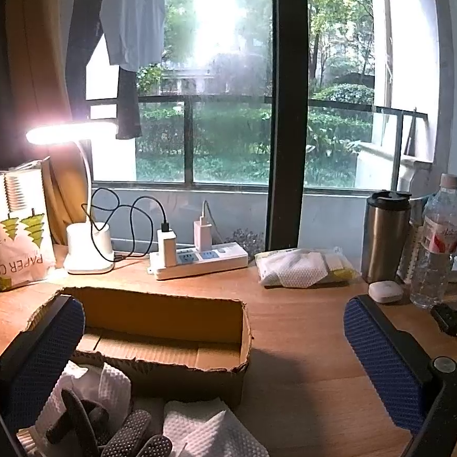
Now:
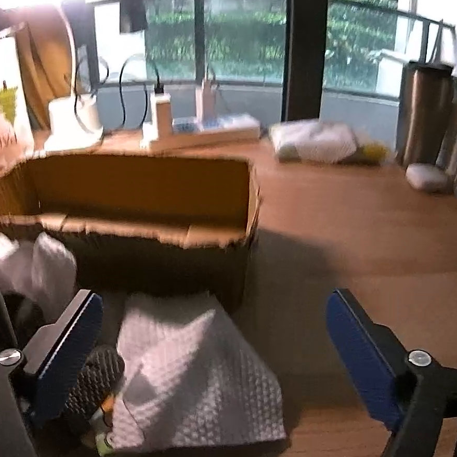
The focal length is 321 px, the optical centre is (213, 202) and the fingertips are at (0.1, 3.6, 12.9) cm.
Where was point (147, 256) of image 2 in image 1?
[179, 377]
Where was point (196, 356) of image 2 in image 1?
[215, 438]
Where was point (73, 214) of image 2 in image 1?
[104, 336]
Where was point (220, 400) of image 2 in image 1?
out of view
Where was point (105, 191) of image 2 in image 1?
[131, 319]
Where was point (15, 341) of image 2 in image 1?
[93, 434]
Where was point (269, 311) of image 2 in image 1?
[258, 408]
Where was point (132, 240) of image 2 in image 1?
[169, 367]
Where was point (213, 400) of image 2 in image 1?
out of view
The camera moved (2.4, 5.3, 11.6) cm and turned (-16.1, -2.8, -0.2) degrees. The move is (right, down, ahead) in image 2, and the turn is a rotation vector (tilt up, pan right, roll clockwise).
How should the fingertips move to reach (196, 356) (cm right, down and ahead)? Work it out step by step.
Match in image 1: (215, 438)
Lens distortion: too large to triangulate
Estimated depth ~ 15.8 cm
Right of the camera ~ -0.9 cm
Down from the camera ~ 8.3 cm
Offset = (right, down, depth) - fingertips = (-0.9, 8.3, 15.8) - (0.1, 3.6, 12.9) = (-1.0, 4.7, 2.9) cm
Between the fingers? no
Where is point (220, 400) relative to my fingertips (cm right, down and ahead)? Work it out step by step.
Match in image 1: out of view, so can't triangulate
Estimated depth ~ 14.5 cm
Right of the camera ~ 0.4 cm
Down from the camera ~ 10.3 cm
Offset = (right, down, depth) - fingertips = (0.4, 10.3, 14.5) - (0.1, 3.6, 12.9) = (0.3, 6.7, 1.6) cm
Between the fingers? no
